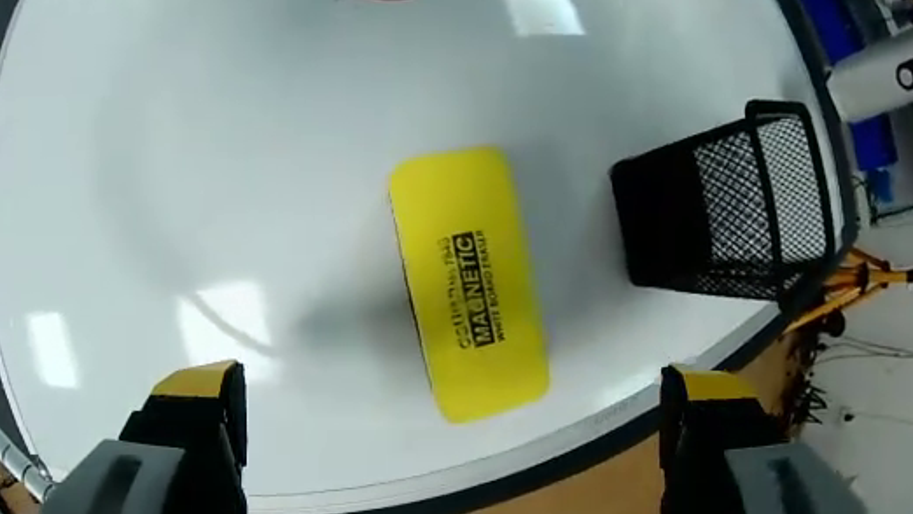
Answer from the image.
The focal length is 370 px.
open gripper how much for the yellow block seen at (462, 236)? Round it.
5 centimeters
